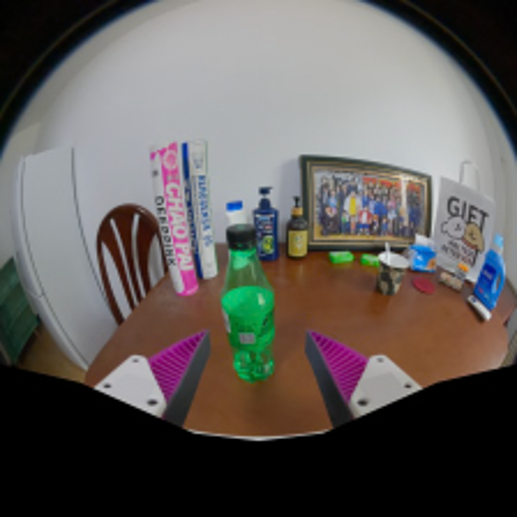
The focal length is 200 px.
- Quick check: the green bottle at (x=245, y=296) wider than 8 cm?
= No.
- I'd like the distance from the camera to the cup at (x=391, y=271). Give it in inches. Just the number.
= 16.9
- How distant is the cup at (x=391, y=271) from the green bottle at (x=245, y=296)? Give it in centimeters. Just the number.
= 40.8
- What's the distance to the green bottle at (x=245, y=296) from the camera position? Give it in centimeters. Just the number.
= 21.3
